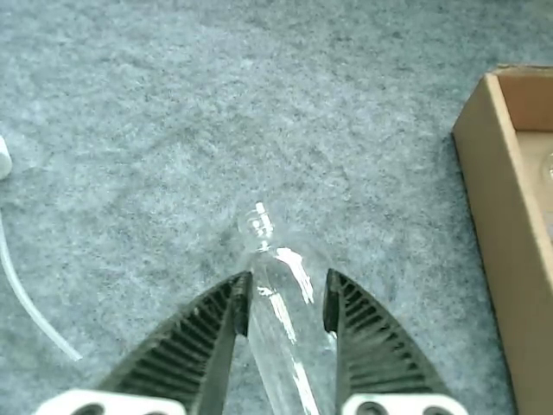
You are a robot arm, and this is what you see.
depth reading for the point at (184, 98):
0.216 metres
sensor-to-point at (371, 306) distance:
0.105 metres
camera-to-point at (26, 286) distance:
0.169 metres
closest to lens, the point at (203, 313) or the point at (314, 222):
the point at (203, 313)
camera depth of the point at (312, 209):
0.190 metres
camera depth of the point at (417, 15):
0.252 metres
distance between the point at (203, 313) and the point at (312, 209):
0.096 metres
